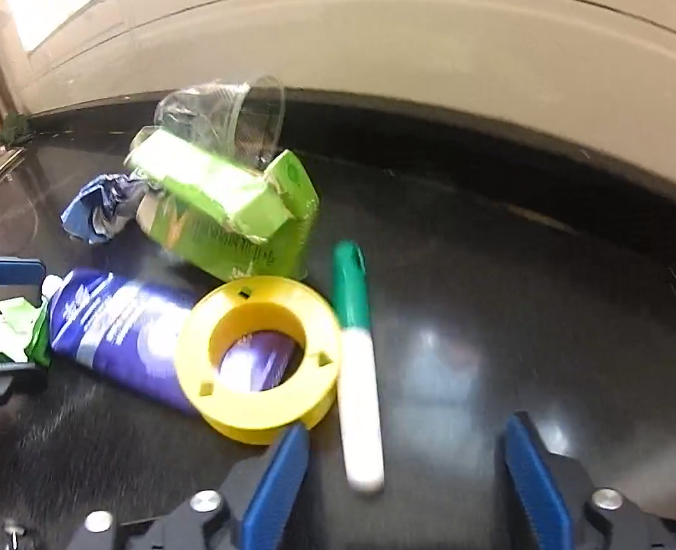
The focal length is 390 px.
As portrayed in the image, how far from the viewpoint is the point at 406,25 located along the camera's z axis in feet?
0.567

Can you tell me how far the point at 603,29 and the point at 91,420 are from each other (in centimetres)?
27.9

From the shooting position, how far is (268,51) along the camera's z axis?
9.19 inches

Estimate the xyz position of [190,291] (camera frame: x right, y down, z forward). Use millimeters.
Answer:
(-72, 6, 180)

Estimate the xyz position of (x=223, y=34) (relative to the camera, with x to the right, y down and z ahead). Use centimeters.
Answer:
(-9.1, -17.7, 24.1)

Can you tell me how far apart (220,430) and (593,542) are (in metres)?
0.113

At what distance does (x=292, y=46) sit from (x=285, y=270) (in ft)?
0.530

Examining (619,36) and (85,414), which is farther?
(85,414)

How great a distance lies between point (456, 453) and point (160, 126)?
0.756 ft

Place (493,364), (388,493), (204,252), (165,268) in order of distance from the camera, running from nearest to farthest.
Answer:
(388,493), (493,364), (204,252), (165,268)

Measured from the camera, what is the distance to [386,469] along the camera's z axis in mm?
113

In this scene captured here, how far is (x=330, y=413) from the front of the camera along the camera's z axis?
12.8 cm

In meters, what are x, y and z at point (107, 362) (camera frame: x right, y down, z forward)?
(-0.102, 0.033, 0.147)

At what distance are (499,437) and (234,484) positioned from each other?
0.279ft

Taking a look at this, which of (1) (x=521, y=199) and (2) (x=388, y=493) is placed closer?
(2) (x=388, y=493)

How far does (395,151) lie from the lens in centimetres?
21.3

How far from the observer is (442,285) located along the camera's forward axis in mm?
161

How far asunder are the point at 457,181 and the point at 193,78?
0.789ft

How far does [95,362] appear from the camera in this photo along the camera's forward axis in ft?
0.488

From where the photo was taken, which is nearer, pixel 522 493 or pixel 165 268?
pixel 522 493

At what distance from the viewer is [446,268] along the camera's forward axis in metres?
0.168

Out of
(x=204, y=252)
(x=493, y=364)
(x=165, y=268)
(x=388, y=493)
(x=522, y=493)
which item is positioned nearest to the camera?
(x=522, y=493)

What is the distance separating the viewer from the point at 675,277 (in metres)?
0.144
